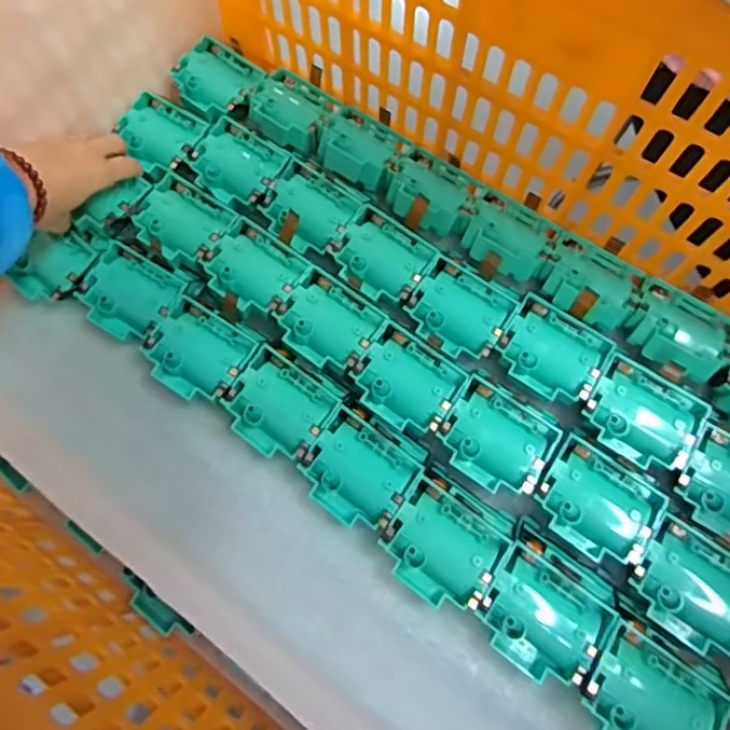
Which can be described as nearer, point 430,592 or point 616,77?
point 616,77

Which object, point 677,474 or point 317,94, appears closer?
point 677,474

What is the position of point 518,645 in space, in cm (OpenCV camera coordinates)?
(9.8, 17.3, 47.7)

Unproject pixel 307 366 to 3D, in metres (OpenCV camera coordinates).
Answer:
(-0.044, -0.003, 0.524)

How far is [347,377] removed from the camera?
0.50m

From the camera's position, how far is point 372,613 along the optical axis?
49.1 cm

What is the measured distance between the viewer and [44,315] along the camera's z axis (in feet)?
1.79

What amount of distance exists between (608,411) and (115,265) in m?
0.39

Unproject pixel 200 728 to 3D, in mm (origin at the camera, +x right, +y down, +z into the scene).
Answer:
(-96, 202, 430)

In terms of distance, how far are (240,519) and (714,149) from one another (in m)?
0.40

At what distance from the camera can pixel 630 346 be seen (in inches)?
21.02

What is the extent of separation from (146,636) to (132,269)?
0.857 feet

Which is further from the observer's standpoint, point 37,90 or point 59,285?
point 59,285

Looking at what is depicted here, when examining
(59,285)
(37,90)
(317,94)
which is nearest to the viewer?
(37,90)

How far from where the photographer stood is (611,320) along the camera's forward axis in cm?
51.8

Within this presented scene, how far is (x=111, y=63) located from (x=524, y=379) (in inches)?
16.36

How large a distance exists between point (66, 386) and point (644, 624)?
17.37 inches

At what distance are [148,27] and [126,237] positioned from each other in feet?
0.59

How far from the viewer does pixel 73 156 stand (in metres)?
0.44

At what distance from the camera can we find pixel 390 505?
0.48 metres

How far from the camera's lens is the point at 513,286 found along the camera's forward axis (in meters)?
0.55

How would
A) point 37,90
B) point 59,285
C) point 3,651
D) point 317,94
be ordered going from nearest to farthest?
point 3,651, point 37,90, point 59,285, point 317,94

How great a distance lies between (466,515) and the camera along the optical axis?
492 millimetres
